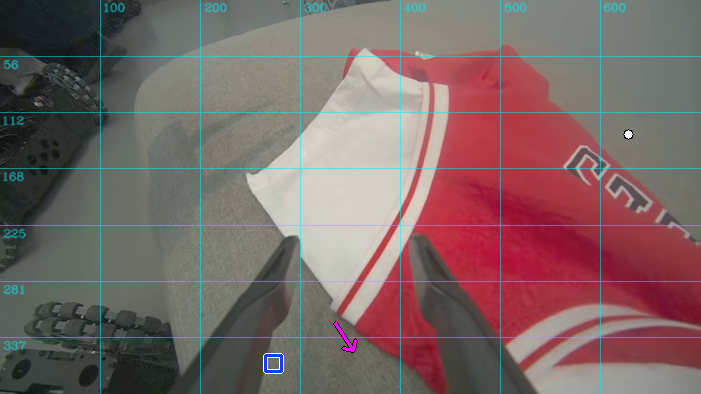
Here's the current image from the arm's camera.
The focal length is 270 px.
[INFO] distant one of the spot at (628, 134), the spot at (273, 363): the spot at (628, 134)
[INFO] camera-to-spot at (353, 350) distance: 145 mm
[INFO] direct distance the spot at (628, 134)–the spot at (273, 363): 335 mm
